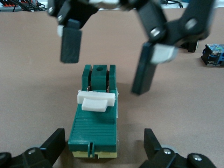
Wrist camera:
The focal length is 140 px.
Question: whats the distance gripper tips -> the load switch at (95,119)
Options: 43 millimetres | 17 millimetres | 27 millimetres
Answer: 43 millimetres

